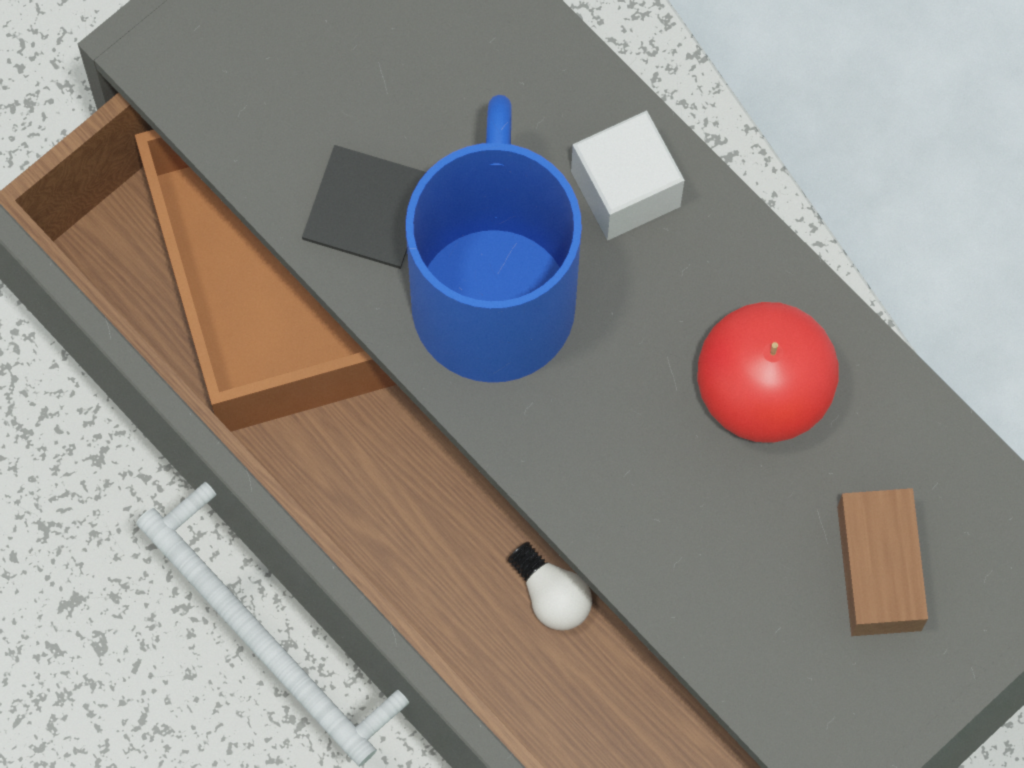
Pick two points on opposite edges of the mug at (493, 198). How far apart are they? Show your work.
True size ≈ 12.7 cm
Edge pixels: (493, 97), (493, 382)
Size in pixels = 382 - 97 = 285 px
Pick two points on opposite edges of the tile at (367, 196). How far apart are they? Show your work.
True size ≈ 4.6 cm
Edge pixels: (351, 254), (379, 158)
Size in pixels = √((379 - 351)² + (254 - 158)²) = 100 px
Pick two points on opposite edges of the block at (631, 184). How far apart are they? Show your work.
True size ≈ 4.6 cm
Edge pixels: (604, 130), (649, 220)
Size in pixels = √((649 - 604)² + (220 - 130)²) = 101 px
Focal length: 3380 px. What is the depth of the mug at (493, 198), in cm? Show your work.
Depth = focal length × true size / size in pixels = 3380 × 12.7 / 285 = 150.6 cm
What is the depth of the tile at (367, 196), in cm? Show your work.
Depth = focal length × true size / size in pixels = 3380 × 4.6 / 100 = 155.5 cm
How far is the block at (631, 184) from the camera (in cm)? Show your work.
Depth = focal length × true size / size in pixels = 3380 × 4.6 / 101 = 153.9 cm
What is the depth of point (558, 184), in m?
1.397
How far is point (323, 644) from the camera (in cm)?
167.6
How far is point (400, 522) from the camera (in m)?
1.566
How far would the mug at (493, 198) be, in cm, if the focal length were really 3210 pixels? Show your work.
Depth = focal length × true size / size in pixels = 3210 × 12.7 / 285 = 143.0 cm
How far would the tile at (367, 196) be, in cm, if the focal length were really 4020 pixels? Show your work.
Depth = focal length × true size / size in pixels = 4020 × 4.6 / 100 = 184.9 cm
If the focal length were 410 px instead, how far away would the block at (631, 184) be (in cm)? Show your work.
Depth = focal length × true size / size in pixels = 410 × 4.6 / 101 = 18.7 cm
